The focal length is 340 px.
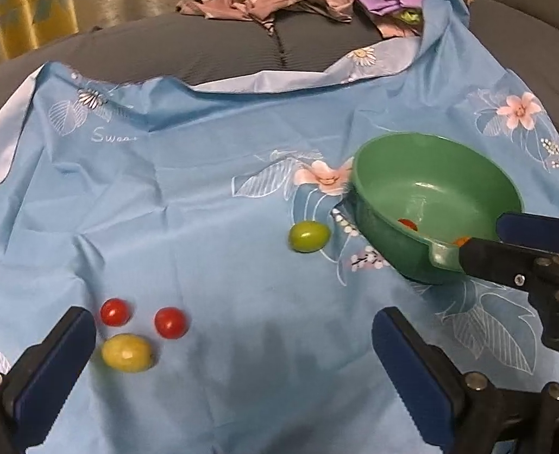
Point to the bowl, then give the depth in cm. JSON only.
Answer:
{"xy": [432, 181], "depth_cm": 41.8}

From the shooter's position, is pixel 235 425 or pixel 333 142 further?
pixel 333 142

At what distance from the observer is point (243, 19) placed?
60.7 centimetres

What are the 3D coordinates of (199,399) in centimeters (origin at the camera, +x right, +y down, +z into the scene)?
(-6.0, 13.9, 23.5)

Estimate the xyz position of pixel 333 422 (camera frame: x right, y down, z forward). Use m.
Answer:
(0.044, 0.143, 0.213)

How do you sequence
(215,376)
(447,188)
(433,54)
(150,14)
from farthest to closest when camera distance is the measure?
(150,14) > (433,54) > (447,188) > (215,376)

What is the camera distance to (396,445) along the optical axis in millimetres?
203

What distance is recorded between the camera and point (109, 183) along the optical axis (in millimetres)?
423

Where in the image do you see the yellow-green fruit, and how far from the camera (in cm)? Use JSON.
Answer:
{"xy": [127, 352], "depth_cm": 23.4}

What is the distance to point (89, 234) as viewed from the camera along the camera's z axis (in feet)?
1.10

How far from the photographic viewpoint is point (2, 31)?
0.60 meters

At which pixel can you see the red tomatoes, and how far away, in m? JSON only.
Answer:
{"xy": [114, 312], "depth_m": 0.272}

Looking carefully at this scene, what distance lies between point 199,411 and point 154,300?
125mm

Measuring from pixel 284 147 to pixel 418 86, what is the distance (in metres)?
0.42

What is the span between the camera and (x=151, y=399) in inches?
9.04

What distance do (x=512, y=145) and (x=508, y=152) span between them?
0.04 m

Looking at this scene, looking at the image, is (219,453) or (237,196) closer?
(219,453)

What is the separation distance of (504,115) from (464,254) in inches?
26.54

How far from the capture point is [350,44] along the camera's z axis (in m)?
0.67

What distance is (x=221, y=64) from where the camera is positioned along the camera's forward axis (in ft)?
1.96
